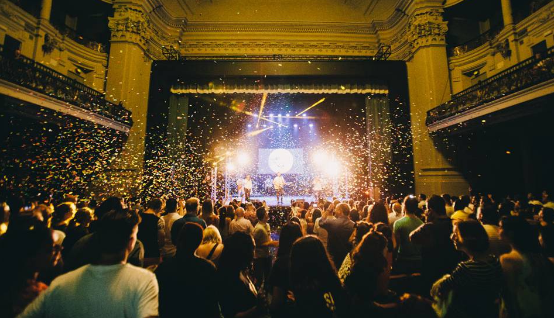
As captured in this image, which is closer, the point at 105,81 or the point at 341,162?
the point at 105,81

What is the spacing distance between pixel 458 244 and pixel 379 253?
786 mm

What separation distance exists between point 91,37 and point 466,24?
20766mm

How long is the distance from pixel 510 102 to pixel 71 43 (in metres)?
19.1

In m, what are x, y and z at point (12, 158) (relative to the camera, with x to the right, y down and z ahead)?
(-10.03, -0.03, 9.35)

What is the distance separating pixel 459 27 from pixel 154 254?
1807 centimetres

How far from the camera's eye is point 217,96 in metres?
14.3

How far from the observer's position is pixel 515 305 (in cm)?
180

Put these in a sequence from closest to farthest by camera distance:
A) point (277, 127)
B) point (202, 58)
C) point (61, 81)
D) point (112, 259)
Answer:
point (112, 259) < point (61, 81) < point (202, 58) < point (277, 127)

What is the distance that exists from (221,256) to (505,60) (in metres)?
15.3

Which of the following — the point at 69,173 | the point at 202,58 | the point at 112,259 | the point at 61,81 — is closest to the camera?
the point at 112,259

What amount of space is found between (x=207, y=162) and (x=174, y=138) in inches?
93.2

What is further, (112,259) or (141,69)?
(141,69)

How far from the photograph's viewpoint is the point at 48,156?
10091 millimetres

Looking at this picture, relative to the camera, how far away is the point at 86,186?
11.1 metres

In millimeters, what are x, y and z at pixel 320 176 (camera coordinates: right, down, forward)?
(3055, 1259, 17392)

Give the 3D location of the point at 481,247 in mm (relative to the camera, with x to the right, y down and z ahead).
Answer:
(1505, 653, 1822)

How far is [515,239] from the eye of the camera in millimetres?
1863

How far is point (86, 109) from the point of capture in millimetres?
9358

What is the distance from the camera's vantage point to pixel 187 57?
1505cm

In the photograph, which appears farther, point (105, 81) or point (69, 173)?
point (105, 81)

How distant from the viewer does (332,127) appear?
16.3 m

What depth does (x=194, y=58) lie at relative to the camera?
15078mm
